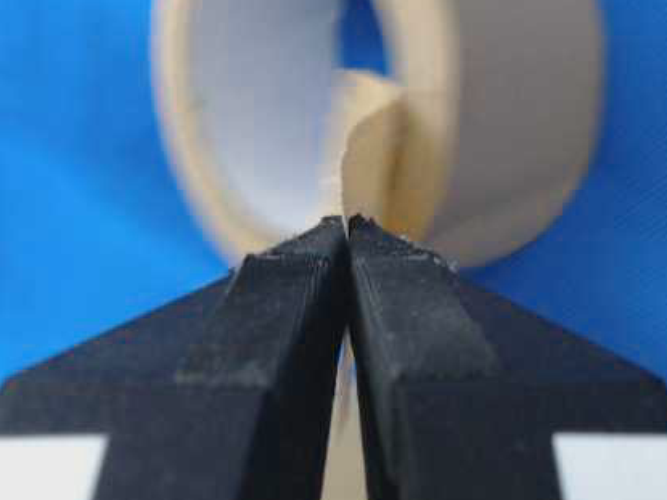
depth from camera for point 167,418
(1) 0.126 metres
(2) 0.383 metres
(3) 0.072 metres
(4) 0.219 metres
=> (3) 0.072 metres
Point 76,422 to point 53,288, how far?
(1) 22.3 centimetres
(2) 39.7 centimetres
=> (2) 39.7 centimetres
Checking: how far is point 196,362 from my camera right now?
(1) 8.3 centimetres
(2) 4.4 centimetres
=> (1) 8.3 centimetres
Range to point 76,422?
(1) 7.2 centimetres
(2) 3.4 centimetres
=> (1) 7.2 centimetres
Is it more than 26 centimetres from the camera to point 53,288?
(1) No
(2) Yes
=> (2) Yes
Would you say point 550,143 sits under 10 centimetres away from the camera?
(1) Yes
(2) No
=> (2) No
